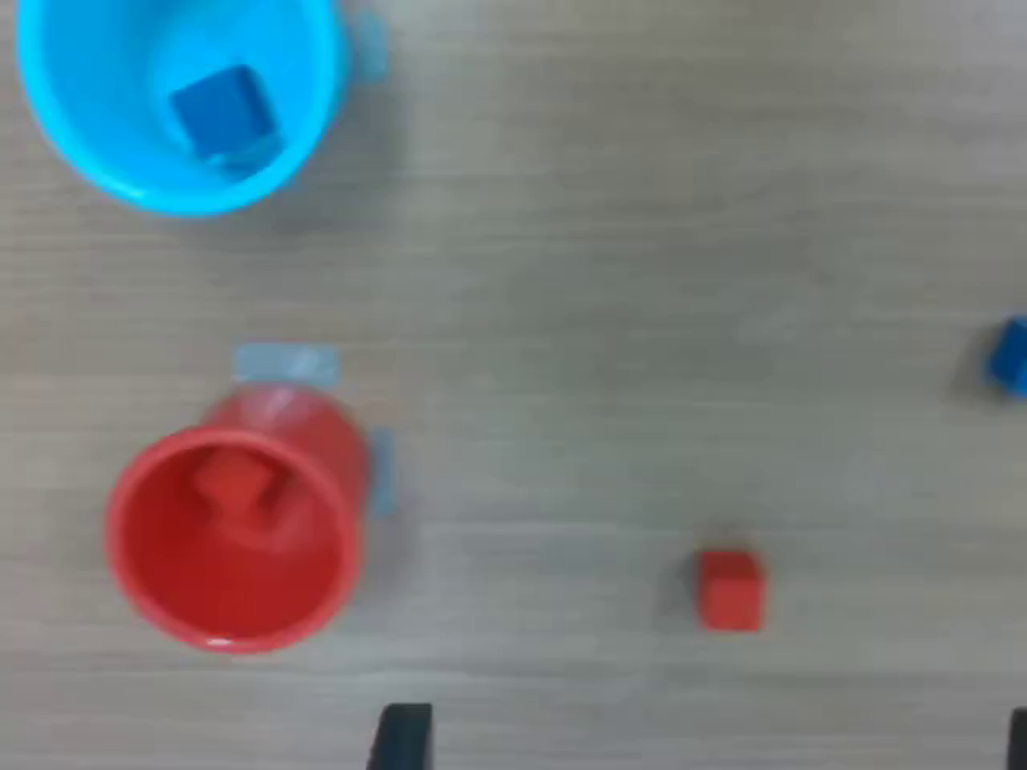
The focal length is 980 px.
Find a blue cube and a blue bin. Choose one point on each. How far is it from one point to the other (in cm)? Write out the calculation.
Blue cube: pixel (222, 111), depth ≈ 35.2 cm
Blue bin: pixel (105, 64), depth ≈ 34.6 cm
Difference across the image ≈ 4.1 cm
Depth difference = 35.2 - 34.6 = 0.6 cm
Straight-line distance = √(difference across the image² + depth difference²) = √(4.1² + 0.6²) = 4.1 cm
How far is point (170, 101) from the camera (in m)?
0.351
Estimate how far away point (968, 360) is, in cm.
41.2
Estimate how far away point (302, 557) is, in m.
0.435
